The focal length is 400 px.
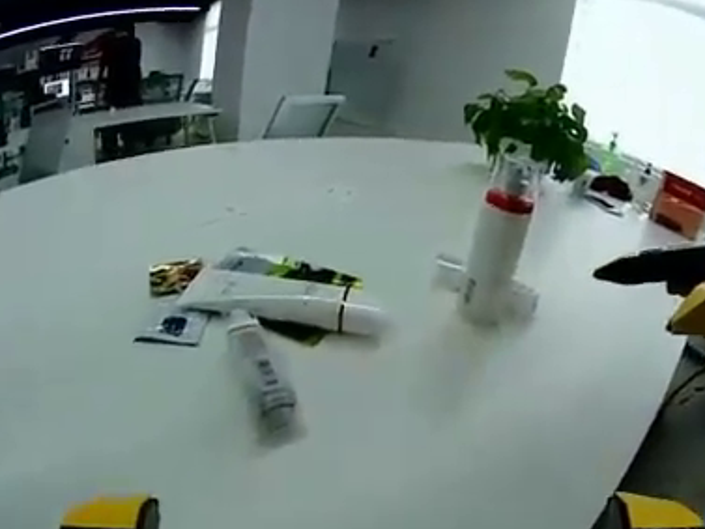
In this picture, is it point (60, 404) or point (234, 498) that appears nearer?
point (234, 498)

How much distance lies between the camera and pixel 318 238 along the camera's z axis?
1.731 feet

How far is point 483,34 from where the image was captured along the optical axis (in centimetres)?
249.6

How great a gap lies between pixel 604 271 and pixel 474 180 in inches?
29.38

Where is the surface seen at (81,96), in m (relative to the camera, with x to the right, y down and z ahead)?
(-3.222, -2.132, 3.584)

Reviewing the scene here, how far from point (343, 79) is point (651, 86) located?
277.4 cm

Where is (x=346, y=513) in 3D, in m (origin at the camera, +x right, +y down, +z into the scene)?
(-0.005, 0.139, 0.191)

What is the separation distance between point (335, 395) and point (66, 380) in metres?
0.226

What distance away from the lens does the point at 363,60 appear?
3403 mm

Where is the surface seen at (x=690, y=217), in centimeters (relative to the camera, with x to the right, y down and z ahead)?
(118.8, -22.6, 102.2)

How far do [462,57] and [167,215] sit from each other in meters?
2.836

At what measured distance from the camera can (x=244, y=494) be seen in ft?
0.640

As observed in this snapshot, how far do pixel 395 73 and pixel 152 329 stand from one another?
339.2cm

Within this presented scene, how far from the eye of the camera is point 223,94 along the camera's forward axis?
9.255ft

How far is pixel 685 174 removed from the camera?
1691mm

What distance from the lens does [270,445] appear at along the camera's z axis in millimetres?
230

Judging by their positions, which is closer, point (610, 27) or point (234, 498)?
point (234, 498)

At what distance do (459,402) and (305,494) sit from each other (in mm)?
139

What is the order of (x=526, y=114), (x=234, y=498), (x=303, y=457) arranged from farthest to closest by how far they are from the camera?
(x=526, y=114) → (x=303, y=457) → (x=234, y=498)

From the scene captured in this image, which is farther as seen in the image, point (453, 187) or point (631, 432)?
point (453, 187)

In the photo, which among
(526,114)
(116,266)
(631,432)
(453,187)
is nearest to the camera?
(631,432)

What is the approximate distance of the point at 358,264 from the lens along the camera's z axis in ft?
1.539

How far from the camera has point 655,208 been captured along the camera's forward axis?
1113mm
